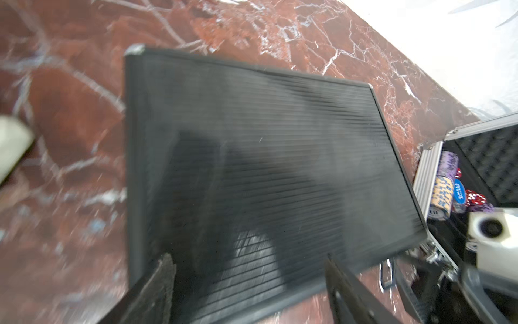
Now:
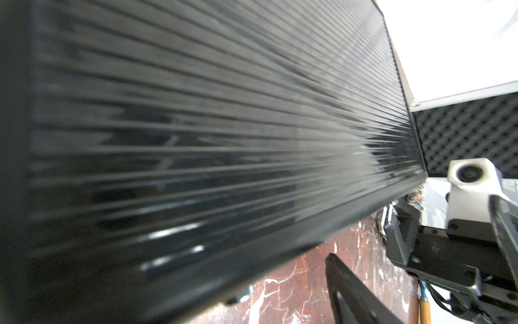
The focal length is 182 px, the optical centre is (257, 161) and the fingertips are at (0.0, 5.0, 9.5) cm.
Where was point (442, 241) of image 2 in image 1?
[464, 303]
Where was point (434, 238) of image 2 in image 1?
[458, 298]
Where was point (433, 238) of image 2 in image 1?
[458, 299]
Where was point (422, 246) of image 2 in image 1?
[444, 305]
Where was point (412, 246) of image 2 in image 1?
[432, 304]
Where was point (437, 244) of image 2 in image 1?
[460, 305]
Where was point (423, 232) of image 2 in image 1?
[450, 290]
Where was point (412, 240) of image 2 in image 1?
[432, 300]
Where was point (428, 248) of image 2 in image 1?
[449, 309]
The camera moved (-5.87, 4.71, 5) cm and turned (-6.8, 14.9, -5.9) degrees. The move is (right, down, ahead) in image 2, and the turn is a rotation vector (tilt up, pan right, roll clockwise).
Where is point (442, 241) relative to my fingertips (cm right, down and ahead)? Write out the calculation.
Match in image 1: (464, 303)
Lens distortion: small
Corrected for the turn = (464, 303) rotated by (6.8, -14.9, 5.9) degrees = (359, 261)
Disparity in x = 359 − 442 = -83 px
Pixels from centre = 359 − 257 = 102 px
Depth = (focal length × move right − pixels from centre × move ahead) / disparity = (182 × (-5.87) − 102 × 5) / (-83) = (-1068.34 − 510) / (-83) = -1578.34 / (-83) = 19.0 cm
Right of the camera ≈ 19.4 cm
Down from the camera ≈ 7.9 cm
From the fingertips = (right, down, depth) − fingertips = (19.4, 7.9, 19.0) − (0.0, 5.0, 9.5) = (19.4, 2.9, 9.5) cm
Would closing now pinch that exact spot? no
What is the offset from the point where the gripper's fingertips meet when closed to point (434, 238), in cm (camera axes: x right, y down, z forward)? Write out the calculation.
Match in image 1: (458, 298)
Lens distortion: small
Corrected for the turn = (458, 298) rotated by (6.8, -14.9, 5.9) degrees = (356, 258)
Disparity in x = 356 − 434 = -78 px
Pixels from centre = 356 − 257 = 99 px
Depth = (focal length × move right − pixels from centre × move ahead) / disparity = (182 × (-5.87) − 99 × 5) / (-78) = (-1068.34 − 495) / (-78) = -1563.34 / (-78) = 20.0 cm
Right of the camera ≈ 19.5 cm
Down from the camera ≈ 7.9 cm
From the fingertips = (right, down, depth) − fingertips = (19.5, 7.9, 20.0) − (0.0, 5.0, 9.5) = (19.5, 2.9, 10.5) cm
Would closing now pinch that exact spot? no
